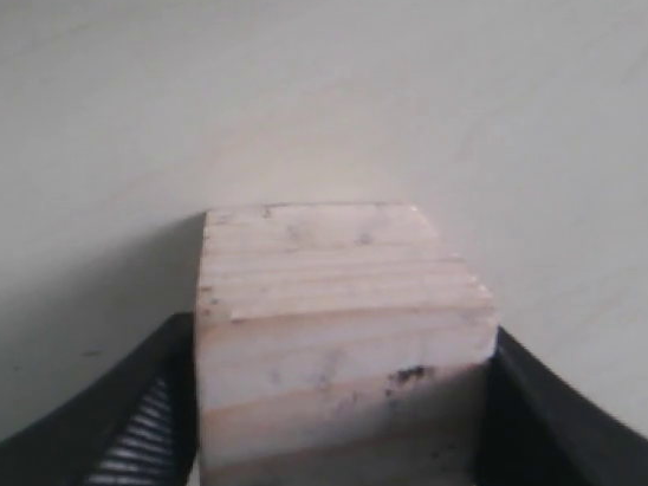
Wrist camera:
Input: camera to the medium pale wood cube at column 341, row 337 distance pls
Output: Roughly 94 millimeters
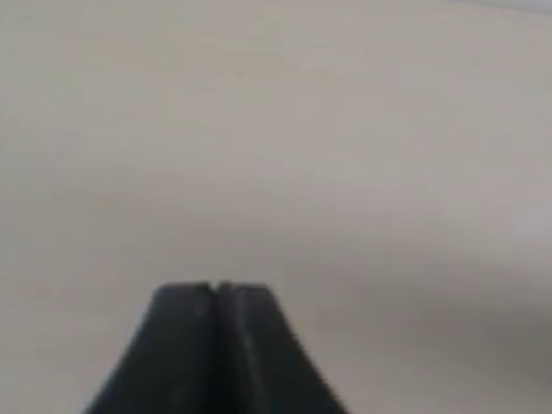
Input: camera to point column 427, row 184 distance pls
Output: Roughly 495 millimeters
